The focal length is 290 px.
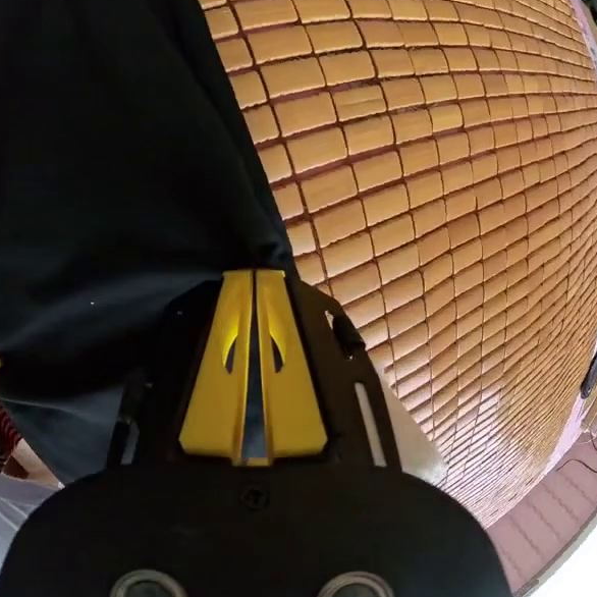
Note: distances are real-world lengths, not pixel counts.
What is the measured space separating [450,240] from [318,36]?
0.20 metres

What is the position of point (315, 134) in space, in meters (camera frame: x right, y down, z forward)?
(0.014, -0.108, 0.172)

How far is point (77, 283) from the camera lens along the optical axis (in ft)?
0.45

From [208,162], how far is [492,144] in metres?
0.27

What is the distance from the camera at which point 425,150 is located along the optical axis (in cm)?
20.4

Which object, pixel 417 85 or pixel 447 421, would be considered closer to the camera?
pixel 417 85

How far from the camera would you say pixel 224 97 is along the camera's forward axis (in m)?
0.13

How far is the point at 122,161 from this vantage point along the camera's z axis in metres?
0.12

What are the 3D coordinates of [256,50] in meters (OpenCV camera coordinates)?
(-0.022, -0.158, 0.138)

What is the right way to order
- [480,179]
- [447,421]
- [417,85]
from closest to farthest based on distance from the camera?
[417,85], [480,179], [447,421]

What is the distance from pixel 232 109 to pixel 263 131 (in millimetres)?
28

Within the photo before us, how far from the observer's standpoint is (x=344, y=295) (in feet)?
0.73

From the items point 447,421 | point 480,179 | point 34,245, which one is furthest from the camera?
point 447,421

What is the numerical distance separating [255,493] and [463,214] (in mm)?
278

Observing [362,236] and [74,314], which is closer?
[74,314]

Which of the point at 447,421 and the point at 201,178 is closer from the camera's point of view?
the point at 201,178

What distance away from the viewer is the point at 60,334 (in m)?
0.15

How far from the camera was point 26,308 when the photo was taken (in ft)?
0.43

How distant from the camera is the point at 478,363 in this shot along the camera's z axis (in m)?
0.32

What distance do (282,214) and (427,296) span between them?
159 millimetres

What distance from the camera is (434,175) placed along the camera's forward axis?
215mm

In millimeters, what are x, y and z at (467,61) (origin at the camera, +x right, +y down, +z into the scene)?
(169, -212, 185)

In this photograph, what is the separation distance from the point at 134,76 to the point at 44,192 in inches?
3.29
